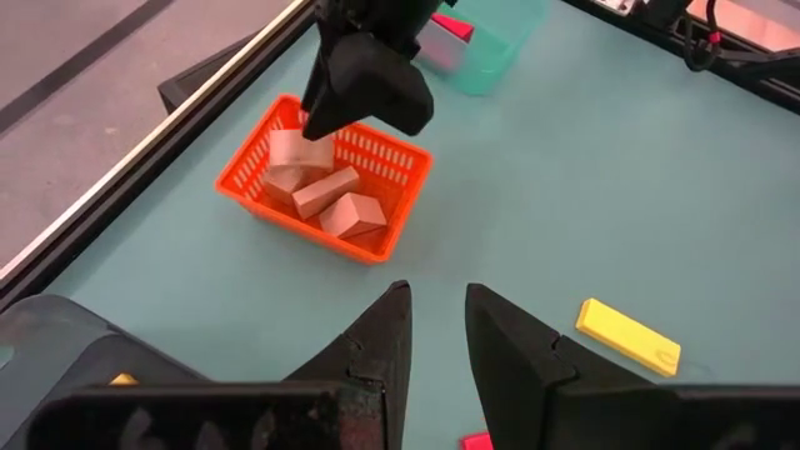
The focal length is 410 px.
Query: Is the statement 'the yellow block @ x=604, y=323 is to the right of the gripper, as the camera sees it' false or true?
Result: True
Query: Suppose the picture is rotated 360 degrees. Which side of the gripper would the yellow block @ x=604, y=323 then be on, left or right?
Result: Right
